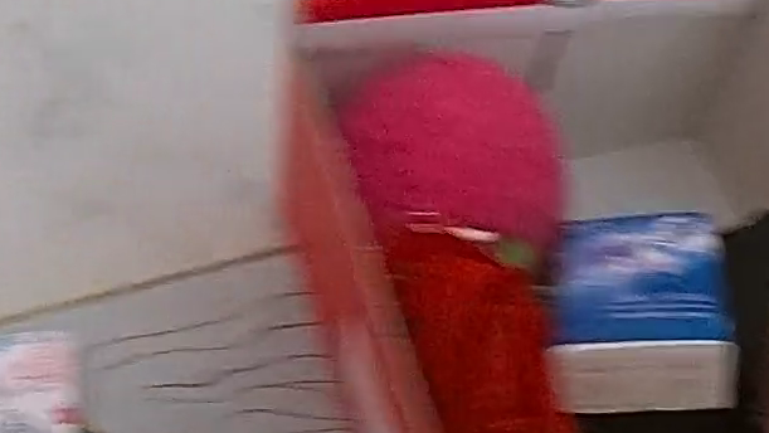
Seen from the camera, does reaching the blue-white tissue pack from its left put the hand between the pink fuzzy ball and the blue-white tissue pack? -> Yes.
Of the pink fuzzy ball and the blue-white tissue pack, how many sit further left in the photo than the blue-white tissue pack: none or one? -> One.
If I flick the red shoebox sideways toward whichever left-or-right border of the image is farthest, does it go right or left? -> Left.
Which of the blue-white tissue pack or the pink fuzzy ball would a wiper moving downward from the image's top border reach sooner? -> The pink fuzzy ball.
